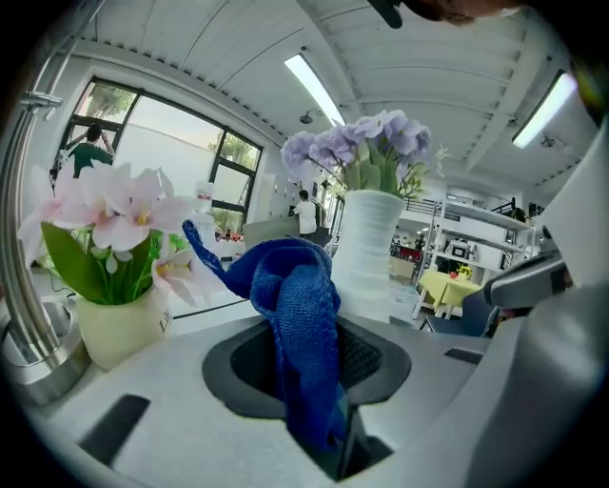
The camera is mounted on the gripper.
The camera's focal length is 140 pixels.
How far is the spot at (215,202) from where the picture was taken (cm)?
about 246 cm
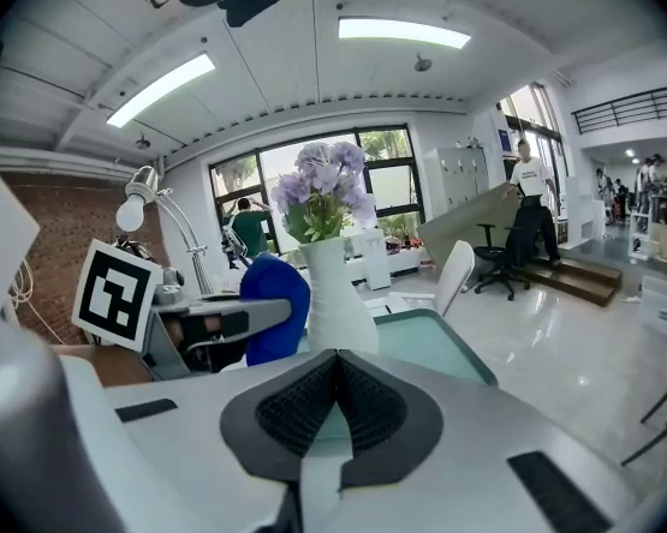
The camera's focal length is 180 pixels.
How far is the white flower pot located at (337,301) from where the picture was taken (cm)?
about 23 cm
